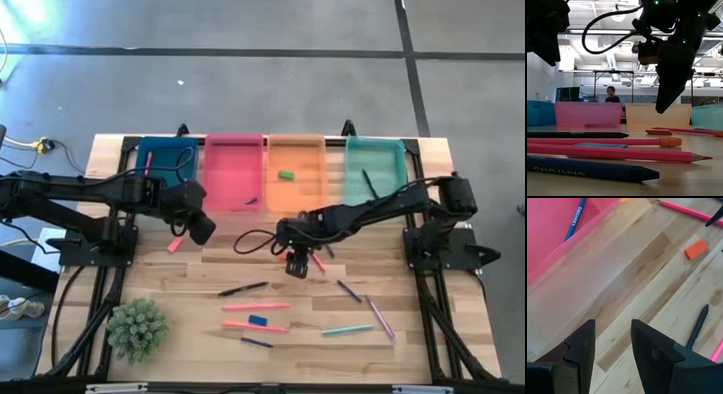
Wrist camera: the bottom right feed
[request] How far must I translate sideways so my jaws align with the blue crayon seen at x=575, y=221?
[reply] 0.047 m left, roughly.
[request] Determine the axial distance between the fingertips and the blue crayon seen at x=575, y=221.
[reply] Roughly 0.181 m.
